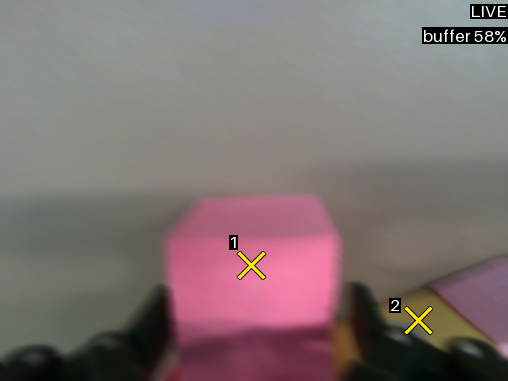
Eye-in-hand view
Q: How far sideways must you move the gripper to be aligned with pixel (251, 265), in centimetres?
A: 0.2 cm left
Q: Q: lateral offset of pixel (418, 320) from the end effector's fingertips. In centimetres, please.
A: 7.2 cm right
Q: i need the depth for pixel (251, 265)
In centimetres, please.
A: 12.0 cm
